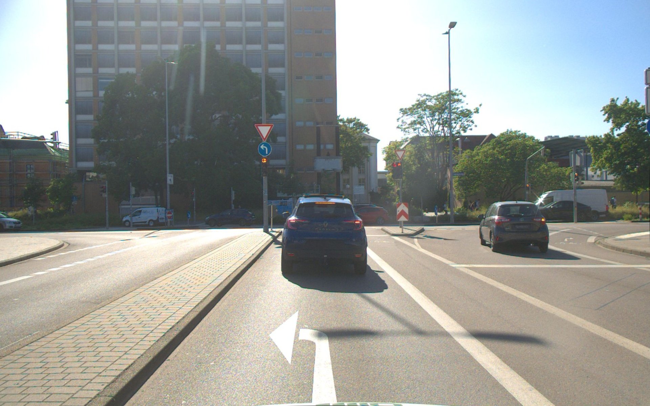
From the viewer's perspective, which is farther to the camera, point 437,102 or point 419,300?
point 437,102

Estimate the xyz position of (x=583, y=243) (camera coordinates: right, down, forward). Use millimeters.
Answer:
(9077, 1496, 19564)

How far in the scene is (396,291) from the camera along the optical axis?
9249 mm

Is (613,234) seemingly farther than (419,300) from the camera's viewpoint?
Yes

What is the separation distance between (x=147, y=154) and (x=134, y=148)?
58.7 inches

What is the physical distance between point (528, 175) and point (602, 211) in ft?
26.2

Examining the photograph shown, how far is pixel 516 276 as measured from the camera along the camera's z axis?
11270 millimetres

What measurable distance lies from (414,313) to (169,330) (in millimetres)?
3318

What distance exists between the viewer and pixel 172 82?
70.5 m

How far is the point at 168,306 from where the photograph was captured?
23.7 feet

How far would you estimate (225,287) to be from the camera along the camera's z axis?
880cm

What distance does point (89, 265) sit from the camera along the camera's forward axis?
45.0 feet

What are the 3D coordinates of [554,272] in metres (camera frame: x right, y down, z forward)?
(4.91, 1.53, 12.01)

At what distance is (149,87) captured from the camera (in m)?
66.0

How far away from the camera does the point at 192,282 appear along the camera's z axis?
9259 millimetres

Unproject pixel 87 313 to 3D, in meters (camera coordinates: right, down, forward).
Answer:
(-3.32, 1.49, 7.48)

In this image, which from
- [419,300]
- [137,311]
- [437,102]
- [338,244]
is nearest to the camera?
[137,311]

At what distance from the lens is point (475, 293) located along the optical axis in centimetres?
915

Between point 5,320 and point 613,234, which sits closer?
point 5,320

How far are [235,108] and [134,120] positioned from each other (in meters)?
10.9

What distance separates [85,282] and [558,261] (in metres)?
11.3

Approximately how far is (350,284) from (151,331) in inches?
183

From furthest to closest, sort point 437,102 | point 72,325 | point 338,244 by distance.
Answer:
point 437,102, point 338,244, point 72,325
